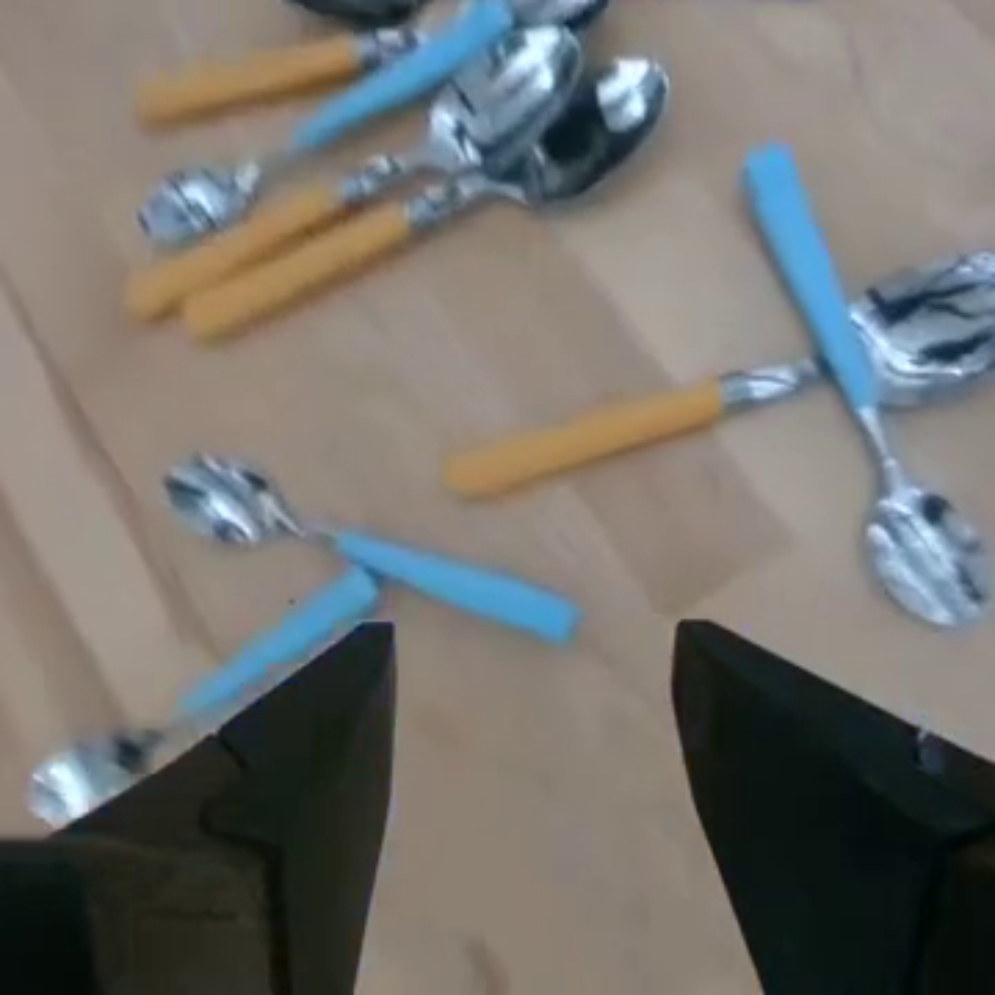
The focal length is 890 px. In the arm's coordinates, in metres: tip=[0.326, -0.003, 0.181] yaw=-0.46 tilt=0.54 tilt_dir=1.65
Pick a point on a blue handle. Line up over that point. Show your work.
Blue handle: pixel (769, 175)
Spot straight below the gripper: (652, 614)
Gap right in the picture ≈ 0.039 m
Gap up in the picture ≈ 0.138 m
Picture right, in the arm's axes = (cos(yaw), sin(yaw)) = (cos(-0.46), sin(-0.46)) = (0.896, -0.444)
Picture up, in the arm's axes = (-sin(yaw), cos(yaw)) = (0.444, 0.896)
Move = gap right · picture right + gap up · picture up = 0.039 · (0.896, -0.444) + 0.138 · (0.444, 0.896) = (0.096, 0.106) m
Target = tip + move = (0.326, -0.003) + (0.096, 0.106) = (0.422, 0.103) m
Distance to move = √(0.096² + 0.106²) = 0.143 m
Already lined up (within 0.02 m)? 0.143 ≥ 0.02, so no
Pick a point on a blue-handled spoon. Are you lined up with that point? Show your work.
Blue-handled spoon: pixel (930, 556)
Spot straight below the gripper: (652, 614)
Gap right in the picture ≈ 0.081 m
Gap up in the picture ≈ 0.018 m
Picture right, in the arm's axes = (cos(yaw), sin(yaw)) = (cos(-0.46), sin(-0.46)) = (0.896, -0.444)
Picture up, in the arm's axes = (-sin(yaw), cos(yaw)) = (0.444, 0.896)
Move = gap right · picture right + gap up · picture up = 0.081 · (0.896, -0.444) + 0.018 · (0.444, 0.896) = (0.081, -0.020) m
Target = tip + move = (0.326, -0.003) + (0.081, -0.020) = (0.407, -0.023) m
Distance to move = √(0.081² + (-0.020)²) = 0.083 m
Lined up (within 0.02 m)? 0.083 ≥ 0.02, so no
